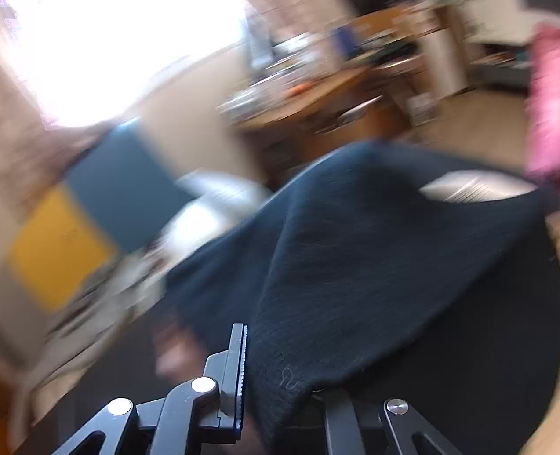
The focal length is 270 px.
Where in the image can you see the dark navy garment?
(365, 260)

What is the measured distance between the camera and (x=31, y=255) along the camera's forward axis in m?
0.708

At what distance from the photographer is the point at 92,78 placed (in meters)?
0.761

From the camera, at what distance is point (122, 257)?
852 millimetres

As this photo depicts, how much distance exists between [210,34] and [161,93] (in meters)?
0.414

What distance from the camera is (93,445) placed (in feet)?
0.130

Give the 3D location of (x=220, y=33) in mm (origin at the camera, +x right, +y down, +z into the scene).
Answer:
(-276, -1027, 1116)

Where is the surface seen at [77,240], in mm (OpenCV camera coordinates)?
(-748, 27, 796)

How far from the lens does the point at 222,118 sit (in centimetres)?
125.5

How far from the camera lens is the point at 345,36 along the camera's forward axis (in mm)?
1318

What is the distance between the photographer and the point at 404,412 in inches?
2.27

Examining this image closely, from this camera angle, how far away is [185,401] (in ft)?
0.200

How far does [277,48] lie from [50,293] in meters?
1.523

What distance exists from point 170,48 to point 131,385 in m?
1.308

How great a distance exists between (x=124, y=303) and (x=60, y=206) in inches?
19.07

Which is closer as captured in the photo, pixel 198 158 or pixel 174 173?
pixel 174 173
